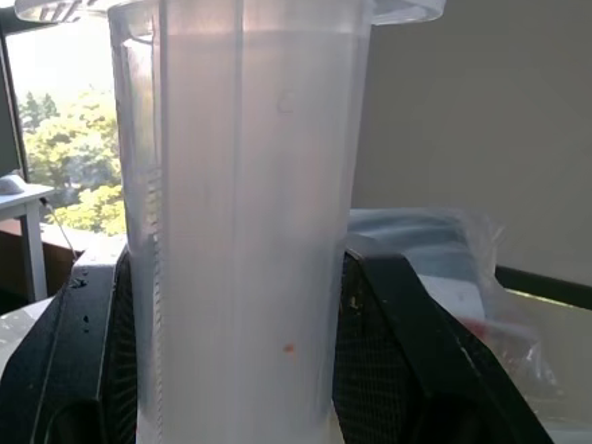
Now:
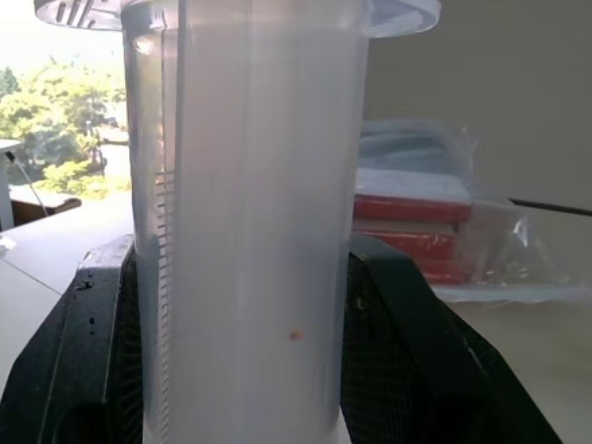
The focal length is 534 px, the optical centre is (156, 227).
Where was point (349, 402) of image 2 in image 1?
on the gripper
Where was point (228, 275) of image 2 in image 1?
moved
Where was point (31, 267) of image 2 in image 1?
hidden
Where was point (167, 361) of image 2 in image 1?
moved
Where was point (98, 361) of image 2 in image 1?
on the gripper
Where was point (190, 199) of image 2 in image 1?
moved
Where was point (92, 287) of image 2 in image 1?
on the gripper
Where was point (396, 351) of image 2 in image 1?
on the gripper
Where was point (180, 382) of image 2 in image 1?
moved
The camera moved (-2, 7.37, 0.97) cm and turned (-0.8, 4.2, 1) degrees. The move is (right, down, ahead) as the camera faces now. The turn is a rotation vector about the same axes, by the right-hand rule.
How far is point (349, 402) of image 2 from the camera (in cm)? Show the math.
Match in image 1: it moves with the camera, so can't triangulate
Depth ≈ 8.2 cm
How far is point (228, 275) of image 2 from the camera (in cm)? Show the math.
Match in image 1: it moved, so can't triangulate
Depth ≈ 7.5 cm
